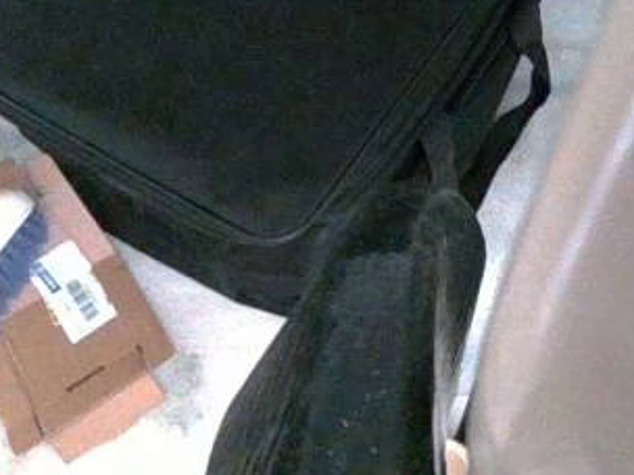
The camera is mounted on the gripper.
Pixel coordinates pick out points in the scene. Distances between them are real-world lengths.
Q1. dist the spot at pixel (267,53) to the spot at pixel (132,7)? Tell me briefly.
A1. roughly 10.9cm

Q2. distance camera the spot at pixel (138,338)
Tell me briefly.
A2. 76.9cm.

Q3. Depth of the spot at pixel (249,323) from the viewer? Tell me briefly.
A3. 77.8cm from the camera.

